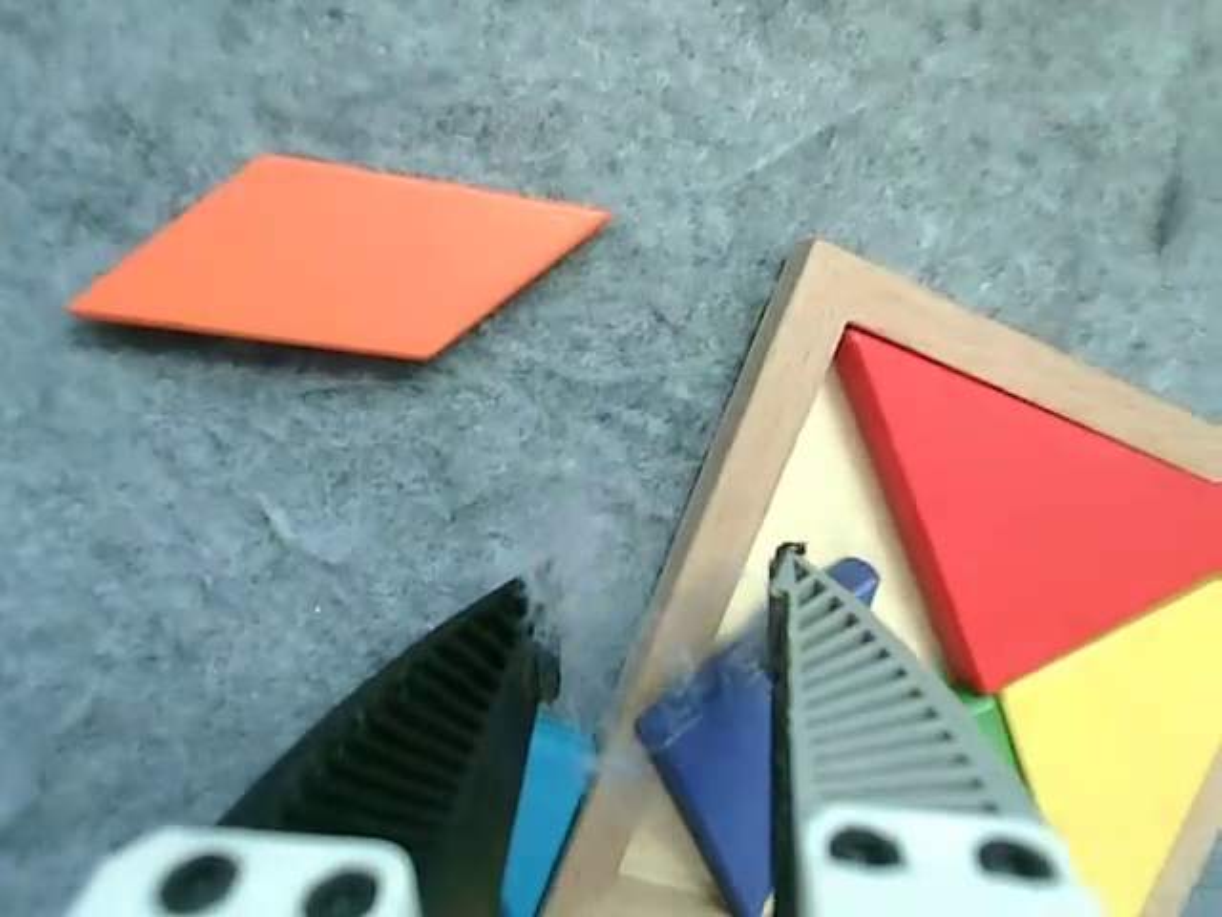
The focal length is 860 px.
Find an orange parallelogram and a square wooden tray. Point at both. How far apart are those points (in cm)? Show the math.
Orange parallelogram: at (346, 258), depth ≈ 12.1 cm
Square wooden tray: at (736, 497), depth ≈ 13.7 cm
Offset in the image plane ≈ 6.6 cm
Depth offset = 13.7 − 12.1 = 1.6 cm
Straight-line distance = √(offset in the image plane² + depth offset²) = √(6.6² + 1.6²) = 6.8 cm
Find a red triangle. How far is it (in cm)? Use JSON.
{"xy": [1012, 497], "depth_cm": 14.4}
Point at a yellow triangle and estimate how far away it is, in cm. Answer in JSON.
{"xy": [1127, 726], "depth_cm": 15.4}
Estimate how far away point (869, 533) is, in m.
0.15
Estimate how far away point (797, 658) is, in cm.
10.2
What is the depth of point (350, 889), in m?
0.07
